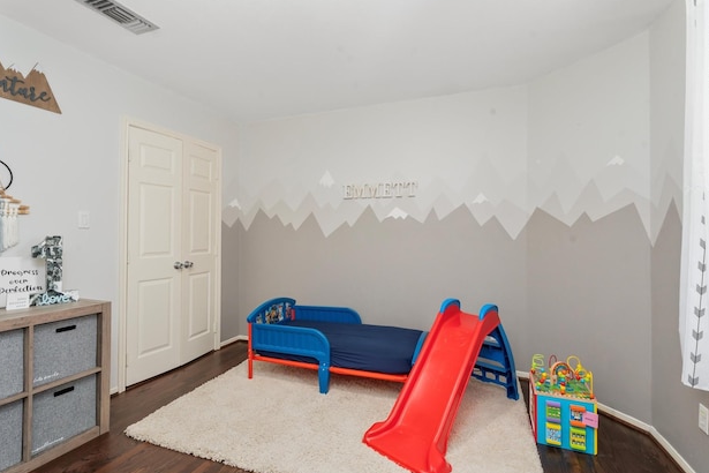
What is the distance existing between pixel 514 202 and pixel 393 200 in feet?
3.65

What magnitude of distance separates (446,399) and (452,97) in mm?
2624

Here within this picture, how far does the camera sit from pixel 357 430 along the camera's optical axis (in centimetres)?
221

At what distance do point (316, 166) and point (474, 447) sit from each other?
2.92m

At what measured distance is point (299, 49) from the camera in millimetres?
2546

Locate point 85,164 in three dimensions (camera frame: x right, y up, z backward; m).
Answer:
(-1.97, 0.53, -2.62)

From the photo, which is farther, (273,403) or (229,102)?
(229,102)

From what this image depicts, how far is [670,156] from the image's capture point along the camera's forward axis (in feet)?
6.66

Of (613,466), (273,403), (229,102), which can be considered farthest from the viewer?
(229,102)

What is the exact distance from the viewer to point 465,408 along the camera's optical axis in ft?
8.19

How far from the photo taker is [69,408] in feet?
6.84

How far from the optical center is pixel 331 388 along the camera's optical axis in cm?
285

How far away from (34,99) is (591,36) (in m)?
3.68

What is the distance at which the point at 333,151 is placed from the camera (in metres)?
3.80

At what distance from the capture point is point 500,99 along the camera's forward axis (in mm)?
3165

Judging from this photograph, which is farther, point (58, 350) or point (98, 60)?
point (98, 60)

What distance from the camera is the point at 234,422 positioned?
2.32m

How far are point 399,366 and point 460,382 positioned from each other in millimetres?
600

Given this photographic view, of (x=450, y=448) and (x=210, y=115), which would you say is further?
(x=210, y=115)

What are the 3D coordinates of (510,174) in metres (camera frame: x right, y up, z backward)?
(1.39, 0.55, -3.14)

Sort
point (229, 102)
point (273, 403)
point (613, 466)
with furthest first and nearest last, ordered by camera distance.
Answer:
point (229, 102) → point (273, 403) → point (613, 466)

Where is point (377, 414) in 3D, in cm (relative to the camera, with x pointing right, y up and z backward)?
(16, -122, -242)

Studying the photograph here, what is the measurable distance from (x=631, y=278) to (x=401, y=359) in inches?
64.4
